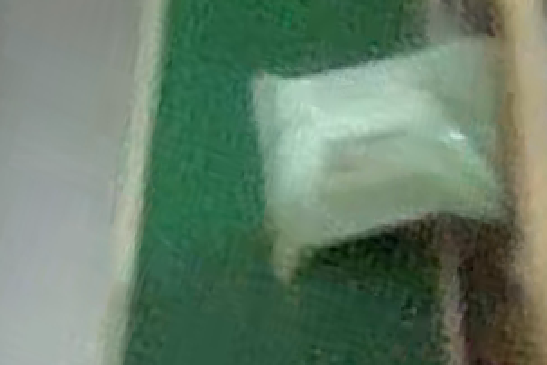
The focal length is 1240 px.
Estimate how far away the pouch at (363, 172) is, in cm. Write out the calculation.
Edge pixels: (261, 180), (502, 132)
Actual size ≈ 10.9 cm
Size in the image = sqrt((502 - 261)^2 + (180 - 132)^2) = 246 px
Distance = focal length * actual size / size in the image = 1240 * 10.9 / 246 = 54.9 cm
